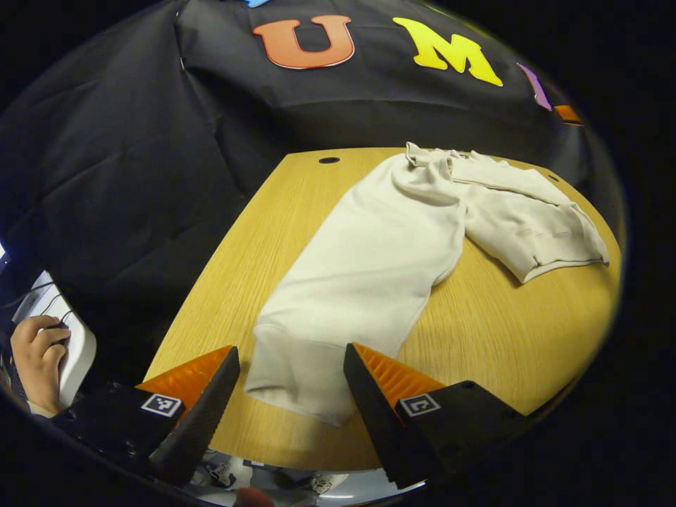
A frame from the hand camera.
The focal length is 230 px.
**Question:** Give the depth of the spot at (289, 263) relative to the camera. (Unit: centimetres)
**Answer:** About 22.8 centimetres

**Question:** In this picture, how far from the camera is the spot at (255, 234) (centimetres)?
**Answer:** About 27.8 centimetres

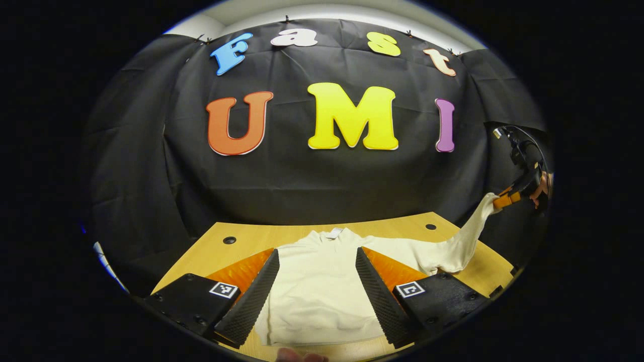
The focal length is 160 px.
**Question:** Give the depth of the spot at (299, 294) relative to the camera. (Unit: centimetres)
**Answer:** About 27.1 centimetres

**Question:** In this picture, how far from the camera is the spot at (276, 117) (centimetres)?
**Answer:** About 55.5 centimetres

